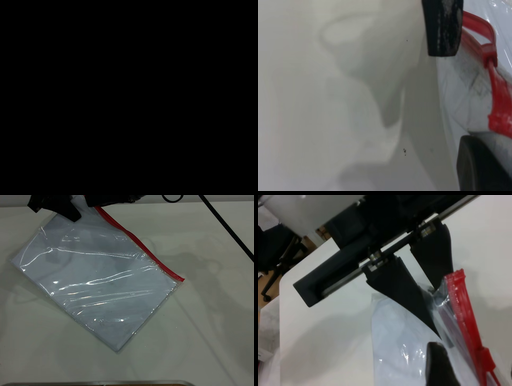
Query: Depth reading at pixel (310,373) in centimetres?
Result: roughly 42.7 cm
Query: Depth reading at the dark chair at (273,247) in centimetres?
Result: roughly 220.8 cm
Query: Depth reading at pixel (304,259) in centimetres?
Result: roughly 68.2 cm
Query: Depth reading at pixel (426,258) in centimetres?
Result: roughly 19.3 cm
